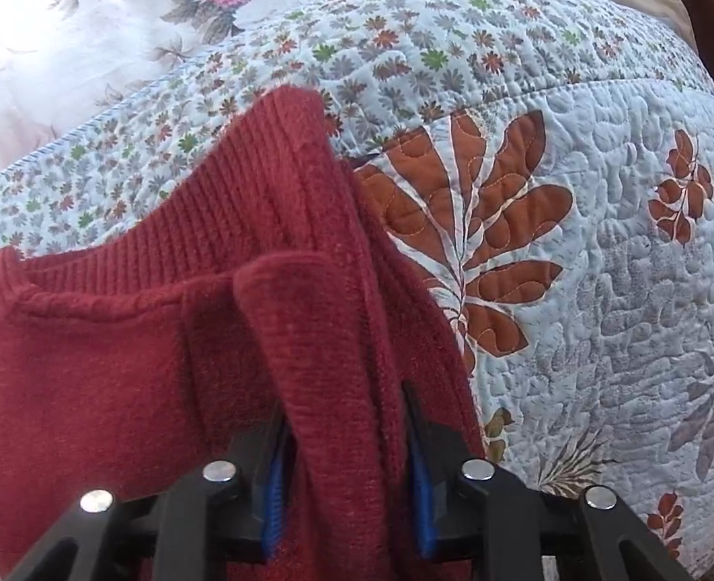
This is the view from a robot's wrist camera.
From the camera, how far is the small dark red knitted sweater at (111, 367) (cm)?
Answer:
12.8 cm.
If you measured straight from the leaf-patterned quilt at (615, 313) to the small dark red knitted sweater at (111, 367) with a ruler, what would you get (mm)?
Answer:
294 mm.
